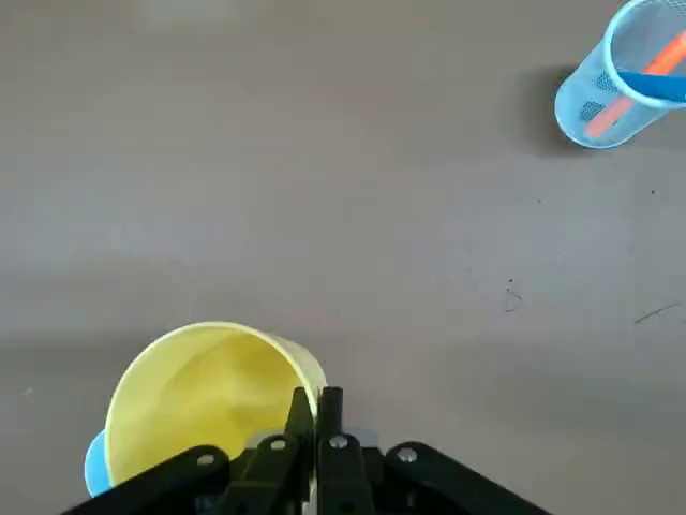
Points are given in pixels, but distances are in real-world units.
* **the point at (536, 77) to the point at (215, 324) straight line:** 396 millimeters
* **depth of the point at (295, 122):** 429 millimeters
* **camera distance the point at (459, 127) minus the point at (215, 324):** 254 millimeters
* **closer: the point at (536, 77) or the point at (210, 368):** the point at (210, 368)
* **the point at (210, 368) / the point at (606, 47) distance:** 346 millimeters
* **the point at (606, 47) distance to camera:** 303 millimeters
* **the point at (634, 26) observed depth:** 323 millimeters
